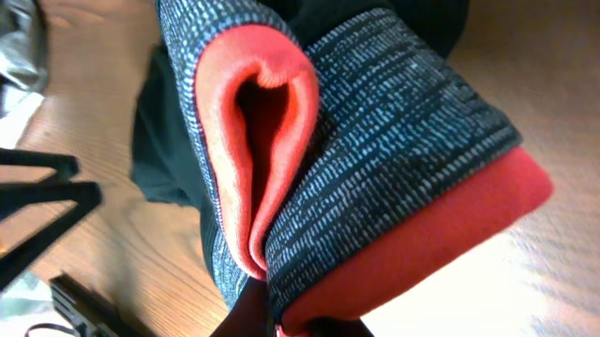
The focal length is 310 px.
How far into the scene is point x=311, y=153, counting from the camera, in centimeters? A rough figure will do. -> about 7 cm
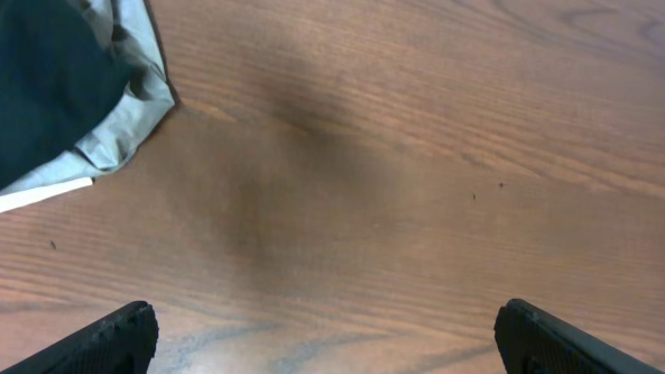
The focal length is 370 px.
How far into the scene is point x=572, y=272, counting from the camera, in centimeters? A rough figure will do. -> about 39 cm
